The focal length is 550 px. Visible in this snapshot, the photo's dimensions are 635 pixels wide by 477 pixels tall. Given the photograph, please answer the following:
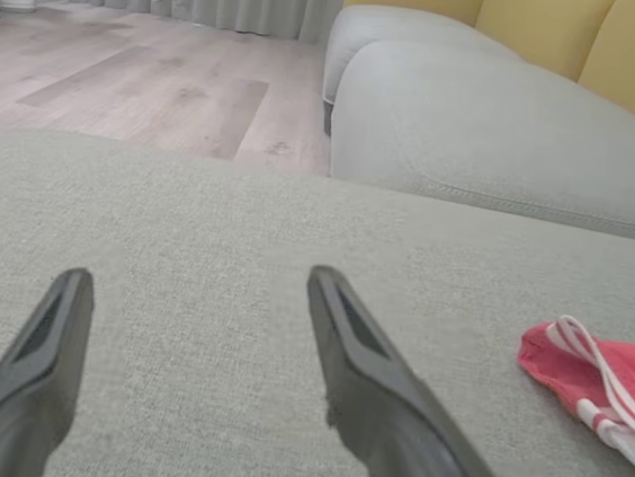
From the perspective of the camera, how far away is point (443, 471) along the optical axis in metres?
0.070

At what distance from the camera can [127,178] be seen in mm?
402

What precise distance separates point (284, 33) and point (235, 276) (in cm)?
366.2

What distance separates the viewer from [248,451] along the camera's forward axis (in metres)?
0.210

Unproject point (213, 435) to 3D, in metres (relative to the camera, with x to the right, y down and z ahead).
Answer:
(-0.040, 0.077, 0.212)

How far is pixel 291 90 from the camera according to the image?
2387mm

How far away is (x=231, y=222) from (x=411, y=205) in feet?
0.537

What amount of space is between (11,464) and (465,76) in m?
1.217

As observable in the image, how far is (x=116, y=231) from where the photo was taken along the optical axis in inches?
12.63

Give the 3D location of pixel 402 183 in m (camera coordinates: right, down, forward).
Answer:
(0.100, -0.068, 0.717)

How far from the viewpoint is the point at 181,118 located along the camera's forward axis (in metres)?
1.764

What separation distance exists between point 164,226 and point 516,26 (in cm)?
221.9

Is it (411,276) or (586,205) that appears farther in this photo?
(586,205)

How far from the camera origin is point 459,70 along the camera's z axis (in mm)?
1223

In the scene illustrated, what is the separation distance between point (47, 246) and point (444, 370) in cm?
21.9

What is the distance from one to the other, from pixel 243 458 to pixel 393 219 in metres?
0.250

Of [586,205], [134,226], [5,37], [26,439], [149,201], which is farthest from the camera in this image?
[5,37]

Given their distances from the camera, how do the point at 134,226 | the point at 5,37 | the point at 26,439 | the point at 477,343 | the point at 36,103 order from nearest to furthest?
the point at 26,439
the point at 477,343
the point at 134,226
the point at 36,103
the point at 5,37

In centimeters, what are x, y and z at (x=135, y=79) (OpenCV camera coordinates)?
(-70.8, -62.8, 208.4)

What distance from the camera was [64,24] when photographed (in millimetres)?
2811

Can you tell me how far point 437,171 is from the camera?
0.703 m

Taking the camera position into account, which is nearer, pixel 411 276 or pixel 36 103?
pixel 411 276

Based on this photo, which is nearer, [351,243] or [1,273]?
[1,273]
